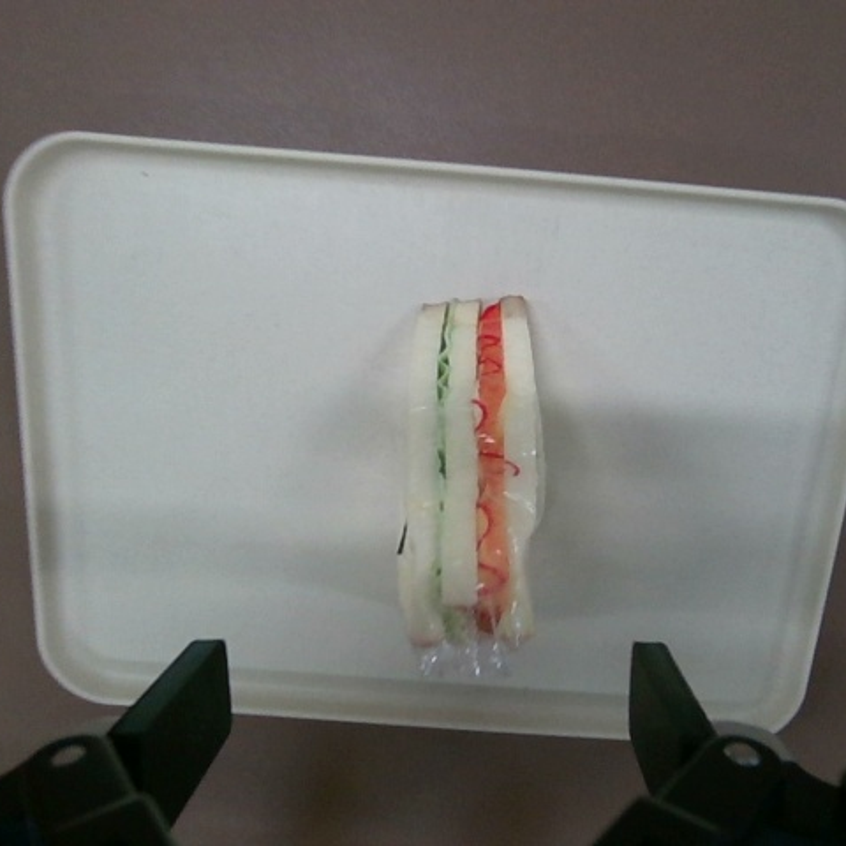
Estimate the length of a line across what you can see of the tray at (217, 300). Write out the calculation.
Actual span ≈ 26.9 cm
Opposite edges: (407, 722), (454, 165)
Span in the image = sqrt((454 - 407)^2 + (722 - 165)^2) = 559 px
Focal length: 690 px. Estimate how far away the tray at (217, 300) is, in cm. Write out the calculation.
Depth = focal length * actual span / span in the image = 690 * 26.9 / 559 = 33.2 cm
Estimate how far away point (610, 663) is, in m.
0.343
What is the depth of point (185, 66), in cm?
28.2
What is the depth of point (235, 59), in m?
0.281
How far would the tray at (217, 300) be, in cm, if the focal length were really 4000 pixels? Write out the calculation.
Depth = focal length * actual span / span in the image = 4000 * 26.9 / 559 = 192.5 cm
